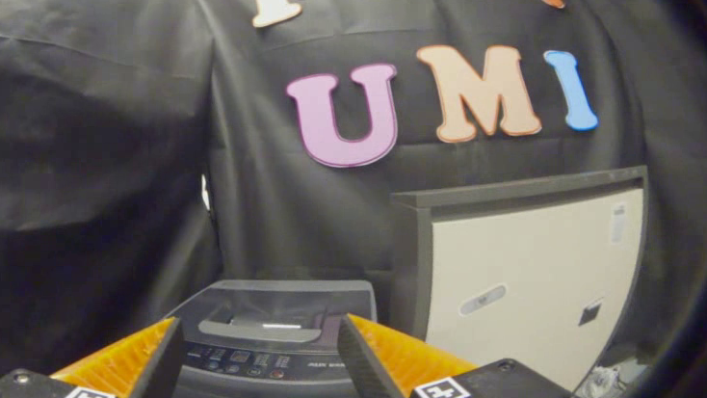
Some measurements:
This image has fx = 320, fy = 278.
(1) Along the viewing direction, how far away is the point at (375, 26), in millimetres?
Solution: 695 mm
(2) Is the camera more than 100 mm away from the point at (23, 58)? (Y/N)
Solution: Y
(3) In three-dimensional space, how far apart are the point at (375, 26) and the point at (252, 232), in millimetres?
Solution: 690 mm
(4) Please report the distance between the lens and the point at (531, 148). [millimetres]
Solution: 677 mm
